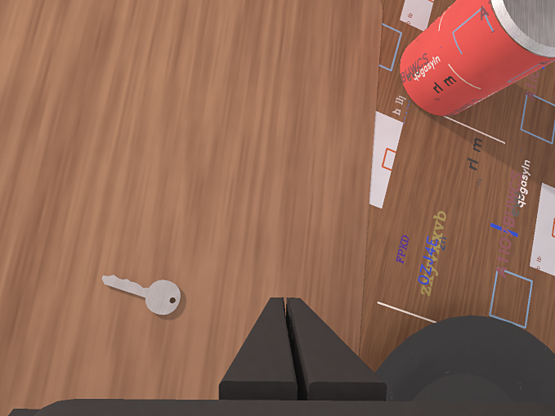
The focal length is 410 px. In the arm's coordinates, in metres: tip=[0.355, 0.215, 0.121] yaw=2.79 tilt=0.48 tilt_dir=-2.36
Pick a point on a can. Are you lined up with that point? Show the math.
Can: at (484, 42)
Where the gripper would land: (226, 293)
Offset right in the picture ≈ 0.150 m
Offset up in the picture ≈ 0.163 m
Picture right, in the arm's axes = (cos(yaw), sin(yaw)) = (cos(2.79), sin(2.79)) = (-0.939, 0.344)
Picture up, in the arm's axes = (-sin(yaw), cos(yaw)) = (-0.344, -0.939)
Move = offset right * picture right + offset up * picture up = 0.150 * (-0.939, 0.344) + 0.163 * (-0.344, -0.939) = (-0.197, -0.101) m
New position = tip + move = (0.355, 0.215) + (-0.197, -0.101) = (0.158, 0.114) m
Distance to move = sqrt((-0.197)^2 + (-0.101)^2) = 0.221 m
Lined up (within 0.02 m)? 0.221 >= 0.02, so no
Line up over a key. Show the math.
Key: at (151, 294)
Where the gripper would land: (226, 293)
Offset right in the picture ≈ -0.051 m
Offset up in the picture ≈ -0.001 m
Picture right, in the arm's axes = (cos(yaw), sin(yaw)) = (cos(2.79), sin(2.79)) = (-0.939, 0.344)
Picture up, in the arm's axes = (-sin(yaw), cos(yaw)) = (-0.344, -0.939)
Move = offset right * picture right + offset up * picture up = -0.051 * (-0.939, 0.344) + (-0.001) * (-0.344, -0.939) = (0.048, -0.017) m
New position = tip + move = (0.355, 0.215) + (0.048, -0.017) = (0.403, 0.198) m
Distance to move = sqrt(0.048^2 + (-0.017)^2) = 0.051 m
Lined up before the move (within 0.02 m)? 0.051 >= 0.02, so no
